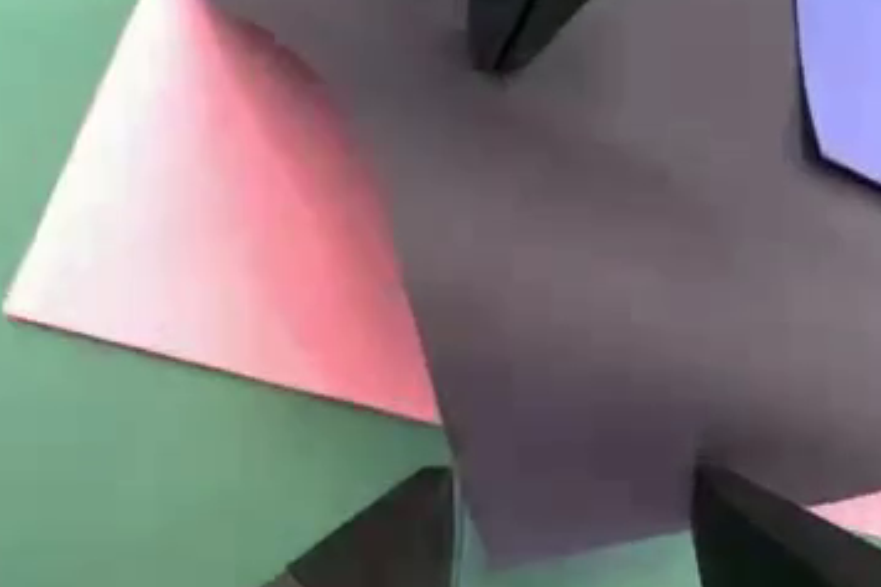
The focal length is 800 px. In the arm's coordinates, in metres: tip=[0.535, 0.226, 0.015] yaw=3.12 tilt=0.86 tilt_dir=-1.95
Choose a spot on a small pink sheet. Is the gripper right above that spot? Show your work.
Small pink sheet: at (228, 209)
Spot straight below the gripper: (521, 548)
Gap right in the picture ≈ -0.053 m
Gap up in the picture ≈ 0.050 m
Picture right, in the arm's axes = (cos(yaw), sin(yaw)) = (cos(3.12), sin(3.12)) = (-1.000, 0.022)
Picture up, in the arm's axes = (-sin(yaw), cos(yaw)) = (-0.022, -1.000)
Move = gap right × picture right + gap up × picture up = -0.053 × (-1.000, 0.022) + 0.050 × (-0.022, -1.000) = (0.052, -0.051) m
New position = tip + move = (0.535, 0.226) + (0.052, -0.051) = (0.587, 0.175) m
Length of the move = √(0.052² + (-0.051)²) = 0.073 m
Lined up (within 0.02 m)? 0.073 ≥ 0.02, so no
